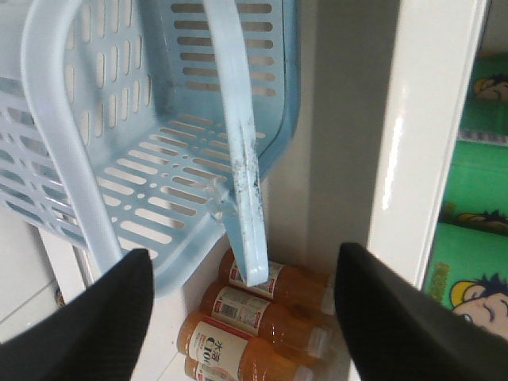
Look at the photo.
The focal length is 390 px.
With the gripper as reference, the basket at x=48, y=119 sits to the left.
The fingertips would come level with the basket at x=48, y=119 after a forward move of 3 in.
